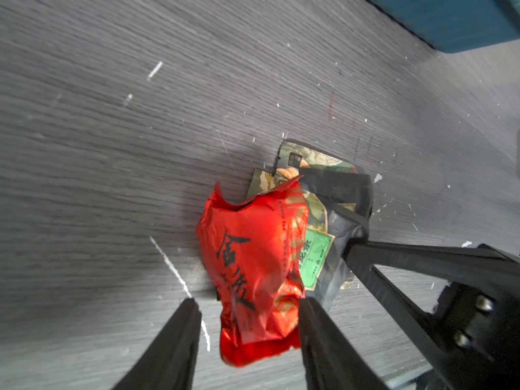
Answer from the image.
<question>From the wrist camera view, how far is the red tea bag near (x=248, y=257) from the fingertips?</question>
<answer>2.3 cm</answer>
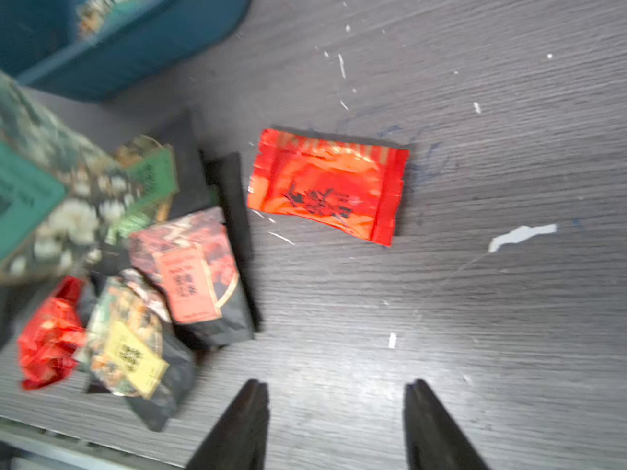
<question>From the wrist camera view, how far is the red tea bag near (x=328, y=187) from the fingertips?</question>
<answer>12.2 cm</answer>
